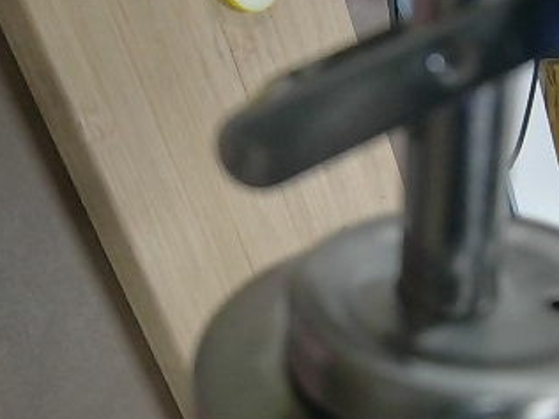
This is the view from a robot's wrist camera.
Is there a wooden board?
Yes, a light one.
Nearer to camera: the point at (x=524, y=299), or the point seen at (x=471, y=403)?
The point seen at (x=471, y=403).
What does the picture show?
A blurry close-up of a metal device with a dark lever or bar, above a light wooden board with a bit of something yellow at the top edge.
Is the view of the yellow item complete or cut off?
Cut off
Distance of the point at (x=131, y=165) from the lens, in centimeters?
33.8 cm.
